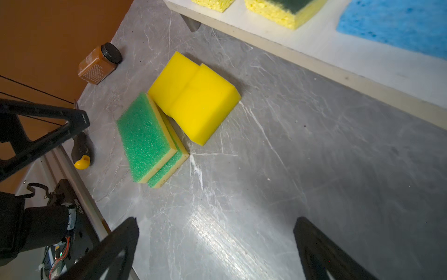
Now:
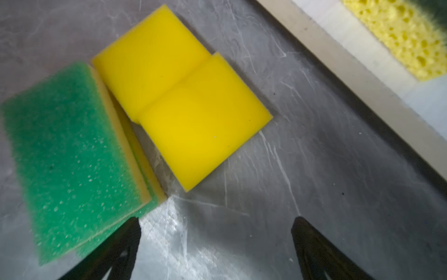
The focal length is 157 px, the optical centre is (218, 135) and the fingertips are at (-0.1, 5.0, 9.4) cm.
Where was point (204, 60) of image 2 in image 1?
[196, 70]
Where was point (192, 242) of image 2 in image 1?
[205, 178]
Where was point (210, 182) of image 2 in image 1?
[212, 140]
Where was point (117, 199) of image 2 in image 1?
[159, 148]
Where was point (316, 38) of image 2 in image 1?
[240, 33]
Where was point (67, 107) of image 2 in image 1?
[138, 113]
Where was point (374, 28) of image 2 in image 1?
[262, 14]
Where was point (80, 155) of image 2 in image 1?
[144, 132]
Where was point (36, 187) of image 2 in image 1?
[130, 150]
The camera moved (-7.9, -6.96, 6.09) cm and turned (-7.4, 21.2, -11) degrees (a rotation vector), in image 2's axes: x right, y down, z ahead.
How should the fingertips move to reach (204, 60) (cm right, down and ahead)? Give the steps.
Same point in image 1: (196, 70)
Lens distortion: small
Without the rotation = (196, 70) rotated by (7.4, -21.2, 11) degrees = (145, 25)
Disparity in x = 145 - 204 = -59 px
Pixels from centre = 145 - 218 = -73 px
Depth = (focal length · move right - pixels from centre · move ahead) / disparity = (157 · (-7.9) - (-73) · 6.09) / (-59) = (-1240.3 - (-444.57)) / (-59) = -795.73 / (-59) = 13.5 cm
Right of the camera ≈ -1.2 cm
Down from the camera ≈ -6.0 cm
From the fingertips = (right, down, depth) - fingertips = (-1.2, -6.0, 13.5) - (-0.1, 5.0, 9.4) = (-1.1, -11.0, 4.1) cm
Between the fingers? no
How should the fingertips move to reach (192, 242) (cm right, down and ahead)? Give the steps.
Same point in image 1: (205, 178)
Lens distortion: small
Without the rotation = (205, 178) rotated by (7.4, -21.2, 11) degrees = (136, 151)
Disparity in y = 151 - 242 = -91 px
Pixels from centre = 151 - 135 = 16 px
Depth = (focal length · move down - pixels from centre · move ahead) / disparity = (157 · (-6.96) - 16 · 6.09) / (-91) = (-1092.72 - 97.44) / (-91) = -1190.16 / (-91) = 13.1 cm
Right of the camera ≈ -2.1 cm
Down from the camera ≈ 8.4 cm
From the fingertips = (right, down, depth) - fingertips = (-2.1, 8.4, 13.1) - (-0.1, 5.0, 9.4) = (-2.0, 3.4, 3.7) cm
Between the fingers? no
